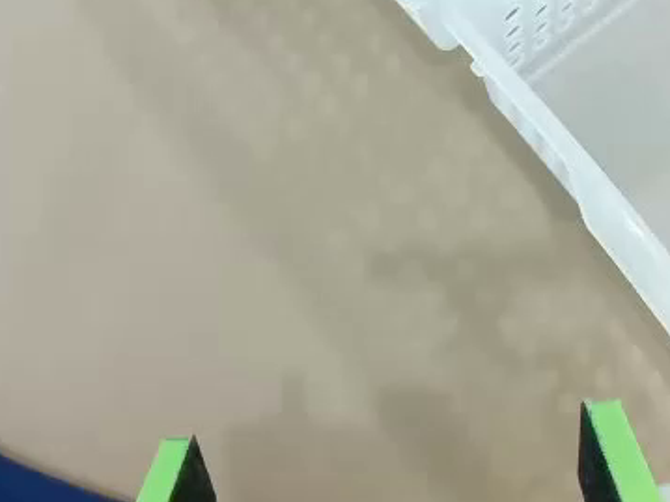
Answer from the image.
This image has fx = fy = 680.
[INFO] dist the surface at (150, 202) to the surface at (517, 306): 15.1 cm
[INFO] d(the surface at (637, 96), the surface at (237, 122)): 15.6 cm
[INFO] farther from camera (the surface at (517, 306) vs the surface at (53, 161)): the surface at (53, 161)
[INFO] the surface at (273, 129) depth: 26.2 cm
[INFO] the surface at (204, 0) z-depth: 27.5 cm
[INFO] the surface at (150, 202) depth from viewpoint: 27.2 cm
